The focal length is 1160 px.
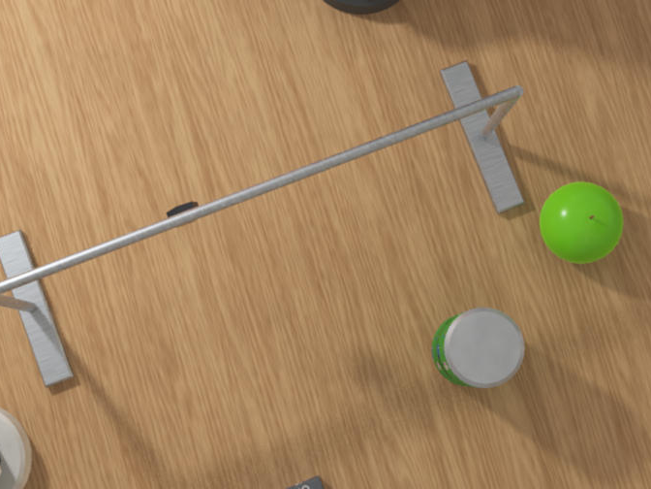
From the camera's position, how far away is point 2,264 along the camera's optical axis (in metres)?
1.163

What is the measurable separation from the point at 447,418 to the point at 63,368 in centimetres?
38.8

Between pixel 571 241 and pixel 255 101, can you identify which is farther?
pixel 255 101

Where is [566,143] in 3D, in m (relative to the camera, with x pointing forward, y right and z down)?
(1.201, 0.248, -0.104)

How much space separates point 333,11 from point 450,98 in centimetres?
15.3

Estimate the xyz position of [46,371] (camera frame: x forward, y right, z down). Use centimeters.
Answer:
(115.2, -28.0, 12.6)

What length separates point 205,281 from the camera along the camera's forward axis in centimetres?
117.7

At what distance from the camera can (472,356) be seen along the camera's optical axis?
1065mm

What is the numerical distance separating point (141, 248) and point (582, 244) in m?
0.439

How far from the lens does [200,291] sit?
46.28 inches

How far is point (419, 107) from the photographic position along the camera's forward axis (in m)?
1.201

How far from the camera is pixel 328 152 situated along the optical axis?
1194 mm

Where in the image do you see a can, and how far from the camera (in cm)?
[479, 348], 106.6 cm

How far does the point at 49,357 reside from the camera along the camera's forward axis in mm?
1153

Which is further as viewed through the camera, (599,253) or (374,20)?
(374,20)

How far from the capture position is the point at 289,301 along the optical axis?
117.7cm

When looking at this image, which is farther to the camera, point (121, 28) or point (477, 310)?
point (121, 28)

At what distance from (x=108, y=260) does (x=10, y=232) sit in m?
0.105
